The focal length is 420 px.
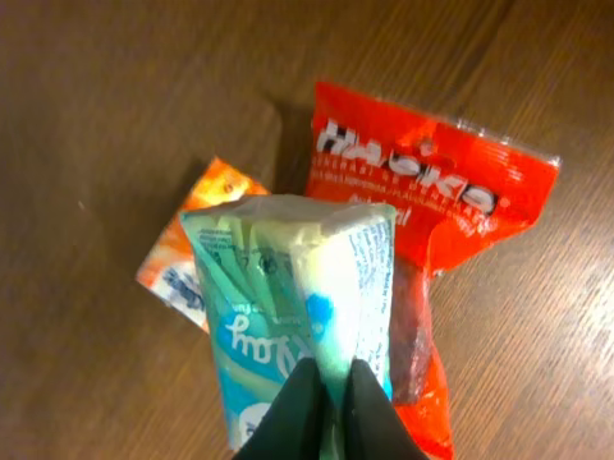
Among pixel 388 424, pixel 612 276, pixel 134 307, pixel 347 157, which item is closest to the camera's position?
pixel 388 424

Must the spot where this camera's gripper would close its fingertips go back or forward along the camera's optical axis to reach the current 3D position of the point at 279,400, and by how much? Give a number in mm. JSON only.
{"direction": "back", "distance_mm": 22}

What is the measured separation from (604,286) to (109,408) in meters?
0.280

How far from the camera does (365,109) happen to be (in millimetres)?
187

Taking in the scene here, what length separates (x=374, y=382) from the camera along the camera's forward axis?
0.258ft

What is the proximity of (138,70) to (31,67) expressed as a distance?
0.225ft

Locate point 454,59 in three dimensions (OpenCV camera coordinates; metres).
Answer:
(0.082, -0.095, 0.224)

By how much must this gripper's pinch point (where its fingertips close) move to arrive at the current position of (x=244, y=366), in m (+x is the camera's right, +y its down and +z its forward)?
(-0.021, 0.000, 0.010)

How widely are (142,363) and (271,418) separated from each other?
0.656 feet

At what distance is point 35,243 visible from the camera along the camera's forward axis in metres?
0.252

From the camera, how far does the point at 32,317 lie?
25.0 centimetres

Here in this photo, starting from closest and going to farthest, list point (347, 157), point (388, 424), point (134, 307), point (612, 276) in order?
point (388, 424) → point (347, 157) → point (612, 276) → point (134, 307)

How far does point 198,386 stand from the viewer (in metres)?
0.235

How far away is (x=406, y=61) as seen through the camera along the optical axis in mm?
228

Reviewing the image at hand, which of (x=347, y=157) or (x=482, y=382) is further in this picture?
(x=482, y=382)

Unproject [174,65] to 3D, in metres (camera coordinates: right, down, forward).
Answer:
(-0.077, -0.096, 0.246)

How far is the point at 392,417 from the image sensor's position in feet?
0.216

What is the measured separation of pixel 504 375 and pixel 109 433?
222 millimetres

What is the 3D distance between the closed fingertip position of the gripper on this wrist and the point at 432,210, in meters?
0.097

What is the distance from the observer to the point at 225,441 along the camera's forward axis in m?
0.232

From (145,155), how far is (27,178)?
2.92 inches

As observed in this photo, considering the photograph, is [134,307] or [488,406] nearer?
[488,406]

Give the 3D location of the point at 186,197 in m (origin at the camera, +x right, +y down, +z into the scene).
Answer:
(-0.069, -0.019, 0.241)

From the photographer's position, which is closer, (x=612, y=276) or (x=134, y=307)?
(x=612, y=276)

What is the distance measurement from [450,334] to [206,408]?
141 mm

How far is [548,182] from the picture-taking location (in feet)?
0.562

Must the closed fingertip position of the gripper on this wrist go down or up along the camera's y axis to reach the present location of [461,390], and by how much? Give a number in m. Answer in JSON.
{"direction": "down", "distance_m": 0.051}
